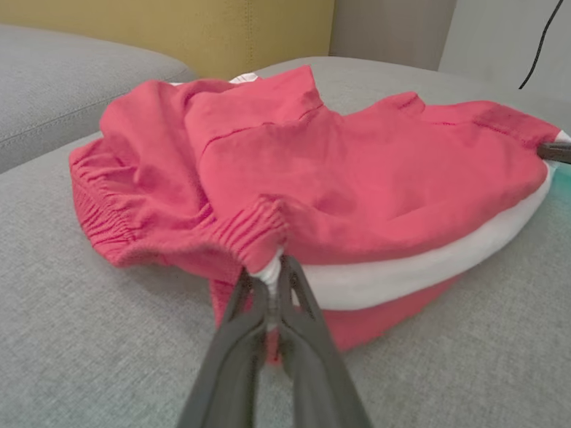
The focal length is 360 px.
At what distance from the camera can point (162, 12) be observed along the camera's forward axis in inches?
26.51

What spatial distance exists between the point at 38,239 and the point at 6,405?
0.093 m

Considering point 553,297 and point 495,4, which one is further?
point 495,4

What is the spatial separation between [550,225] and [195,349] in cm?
22.2

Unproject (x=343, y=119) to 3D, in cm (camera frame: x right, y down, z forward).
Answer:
(4.4, -7.1, 27.6)

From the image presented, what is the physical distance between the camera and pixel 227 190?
157 mm

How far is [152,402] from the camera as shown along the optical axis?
4.51 inches

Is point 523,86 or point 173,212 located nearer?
point 173,212

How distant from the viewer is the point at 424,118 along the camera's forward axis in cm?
30.4

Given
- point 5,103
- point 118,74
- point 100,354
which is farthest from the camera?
point 118,74

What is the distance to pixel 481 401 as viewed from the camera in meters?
0.128

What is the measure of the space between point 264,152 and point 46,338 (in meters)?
0.130

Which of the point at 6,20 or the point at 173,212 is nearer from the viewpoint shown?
the point at 173,212

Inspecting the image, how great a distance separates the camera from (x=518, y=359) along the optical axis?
0.471 feet

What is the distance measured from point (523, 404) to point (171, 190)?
172 mm

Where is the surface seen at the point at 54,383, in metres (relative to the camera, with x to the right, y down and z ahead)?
(-0.082, 0.060, 0.117)

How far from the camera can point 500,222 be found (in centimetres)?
18.6

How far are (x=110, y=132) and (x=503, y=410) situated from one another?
0.222 m

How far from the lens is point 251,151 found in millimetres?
184

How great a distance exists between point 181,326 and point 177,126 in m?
0.128

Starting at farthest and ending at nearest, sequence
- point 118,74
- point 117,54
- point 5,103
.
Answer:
point 117,54 > point 118,74 > point 5,103

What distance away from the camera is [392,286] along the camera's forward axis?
137 millimetres

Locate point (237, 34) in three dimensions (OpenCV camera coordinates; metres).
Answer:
(-0.083, -0.308, 0.626)
